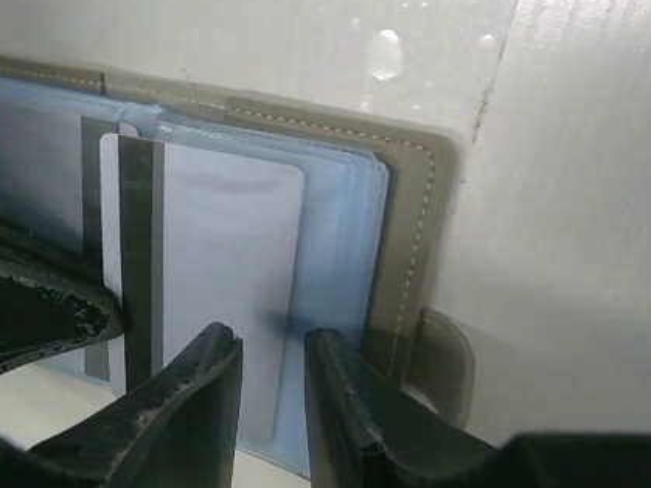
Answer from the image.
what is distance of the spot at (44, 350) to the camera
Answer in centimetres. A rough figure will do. About 17 centimetres.
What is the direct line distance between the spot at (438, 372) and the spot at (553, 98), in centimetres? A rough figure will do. About 7 centimetres.
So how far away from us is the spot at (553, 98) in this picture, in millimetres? About 128 millimetres.
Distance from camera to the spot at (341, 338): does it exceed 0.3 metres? No.
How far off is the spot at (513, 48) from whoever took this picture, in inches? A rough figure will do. About 5 inches.
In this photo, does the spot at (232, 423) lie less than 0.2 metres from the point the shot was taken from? Yes.
